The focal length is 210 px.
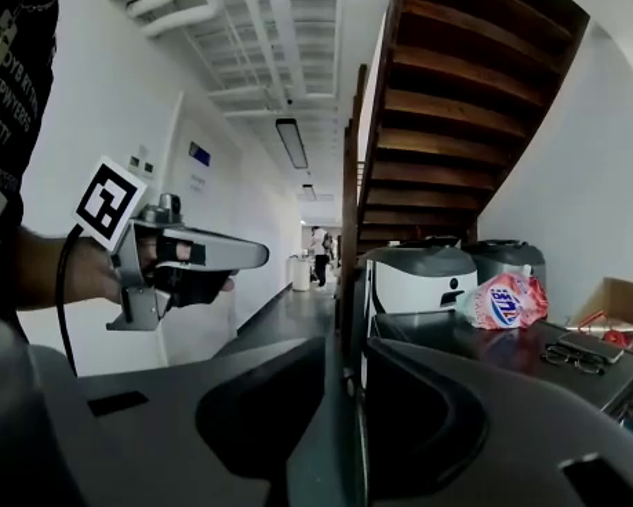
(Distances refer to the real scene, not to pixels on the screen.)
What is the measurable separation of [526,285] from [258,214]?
10.014 ft

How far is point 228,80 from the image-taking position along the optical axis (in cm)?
147.7

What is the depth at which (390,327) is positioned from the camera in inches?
22.73

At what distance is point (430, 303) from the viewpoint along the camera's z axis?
0.807m

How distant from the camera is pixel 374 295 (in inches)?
40.82

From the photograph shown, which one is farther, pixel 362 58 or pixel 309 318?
pixel 309 318

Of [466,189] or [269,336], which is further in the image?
[269,336]

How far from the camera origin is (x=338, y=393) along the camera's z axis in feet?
4.599

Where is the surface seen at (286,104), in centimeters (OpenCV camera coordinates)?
(-29.6, -129.2, 156.9)

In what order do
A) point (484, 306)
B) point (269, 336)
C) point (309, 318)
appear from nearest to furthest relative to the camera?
point (484, 306) → point (269, 336) → point (309, 318)

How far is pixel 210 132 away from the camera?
5.253 ft

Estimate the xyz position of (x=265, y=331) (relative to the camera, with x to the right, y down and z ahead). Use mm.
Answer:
(-644, 969, 2537)

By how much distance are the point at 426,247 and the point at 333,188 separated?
343.5 cm

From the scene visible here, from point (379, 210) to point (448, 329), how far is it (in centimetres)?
156.1

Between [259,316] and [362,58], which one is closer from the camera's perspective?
[362,58]

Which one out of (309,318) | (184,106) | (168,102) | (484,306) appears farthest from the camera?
(309,318)

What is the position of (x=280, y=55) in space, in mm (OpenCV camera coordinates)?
(-324, -1498, 1214)

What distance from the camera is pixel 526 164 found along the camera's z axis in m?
1.041

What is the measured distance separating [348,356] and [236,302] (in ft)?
4.524

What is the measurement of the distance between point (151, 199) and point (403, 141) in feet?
5.504

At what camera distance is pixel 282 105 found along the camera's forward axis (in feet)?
5.182

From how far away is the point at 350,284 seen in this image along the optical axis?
6.633ft

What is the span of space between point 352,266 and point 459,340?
156.7cm
